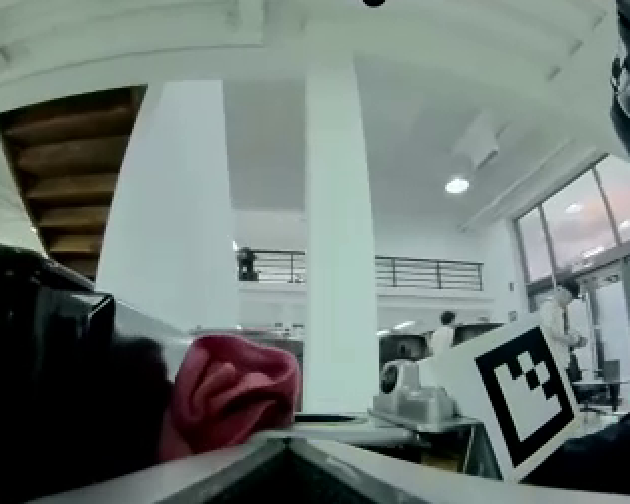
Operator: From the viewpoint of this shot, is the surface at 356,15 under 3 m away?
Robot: Yep.
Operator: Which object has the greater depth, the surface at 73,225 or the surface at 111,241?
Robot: The surface at 73,225.
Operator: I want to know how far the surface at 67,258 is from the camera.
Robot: 2.3 m.
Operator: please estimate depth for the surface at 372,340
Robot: 0.9 m.
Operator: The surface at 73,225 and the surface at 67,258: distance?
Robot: 0.4 m.
